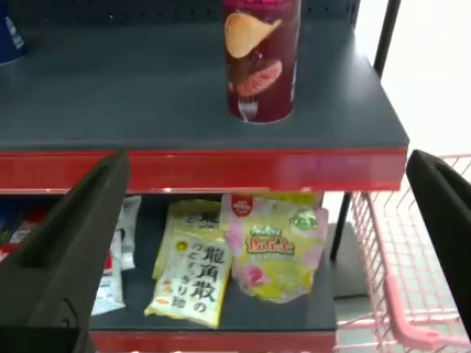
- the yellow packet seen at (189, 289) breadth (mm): 118
